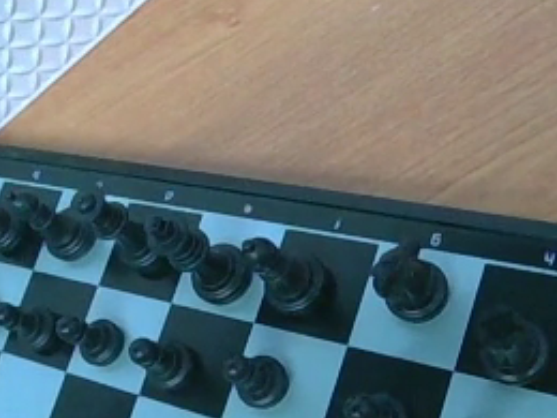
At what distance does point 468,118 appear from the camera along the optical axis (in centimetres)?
27.3

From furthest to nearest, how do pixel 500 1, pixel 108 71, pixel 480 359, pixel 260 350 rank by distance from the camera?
1. pixel 108 71
2. pixel 500 1
3. pixel 260 350
4. pixel 480 359

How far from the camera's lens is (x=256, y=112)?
0.31 meters

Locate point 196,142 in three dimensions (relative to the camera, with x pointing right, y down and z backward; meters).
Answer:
(-0.031, -0.024, -0.314)

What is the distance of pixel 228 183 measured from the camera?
0.919ft

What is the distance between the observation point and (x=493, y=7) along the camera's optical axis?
0.29 m

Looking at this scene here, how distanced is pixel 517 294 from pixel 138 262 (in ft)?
0.39

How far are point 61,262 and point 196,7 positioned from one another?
0.382 ft

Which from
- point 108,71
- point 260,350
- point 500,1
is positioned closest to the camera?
point 260,350

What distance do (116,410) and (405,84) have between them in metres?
0.14

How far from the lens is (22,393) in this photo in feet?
0.92

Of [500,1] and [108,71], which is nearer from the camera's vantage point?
[500,1]

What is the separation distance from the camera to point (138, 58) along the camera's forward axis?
34.4 cm

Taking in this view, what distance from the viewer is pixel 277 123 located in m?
0.30

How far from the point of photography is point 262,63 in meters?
0.32

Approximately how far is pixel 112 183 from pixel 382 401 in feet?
0.44

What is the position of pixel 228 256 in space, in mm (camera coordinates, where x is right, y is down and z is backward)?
(-16, 15, -256)

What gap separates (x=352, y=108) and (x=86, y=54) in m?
0.13

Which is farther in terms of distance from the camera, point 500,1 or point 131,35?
point 131,35

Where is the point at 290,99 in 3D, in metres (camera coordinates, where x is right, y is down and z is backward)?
(0.004, -0.038, -0.304)

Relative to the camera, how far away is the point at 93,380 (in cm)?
27.0

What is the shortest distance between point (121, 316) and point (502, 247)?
0.406 ft
